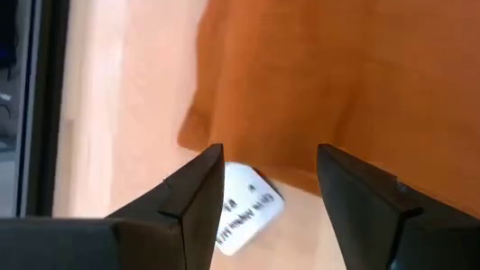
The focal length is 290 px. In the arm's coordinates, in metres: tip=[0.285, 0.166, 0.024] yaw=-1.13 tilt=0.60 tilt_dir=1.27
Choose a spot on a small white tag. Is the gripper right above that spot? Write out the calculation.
Small white tag: at (247, 207)
Spot straight below the gripper: (299, 152)
Offset right in the image ≈ -0.029 m
Offset up in the image ≈ -0.029 m
Image right, in the arm's axes = (cos(yaw), sin(yaw)) = (cos(-1.13), sin(-1.13)) = (0.427, -0.904)
Image up, in the arm's axes = (-sin(yaw), cos(yaw)) = (0.904, 0.427)
Move = offset right × image right + offset up × image up = -0.029 × (0.427, -0.904) + (-0.029) × (0.904, 0.427) = (-0.039, 0.014) m
Target = tip + move = (0.285, 0.166) + (-0.039, 0.014) = (0.246, 0.180) m
Length of the move = √((-0.039)² + 0.014²) = 0.041 m
Lined up (within 0.02 m)? 0.041 ≥ 0.02, so no
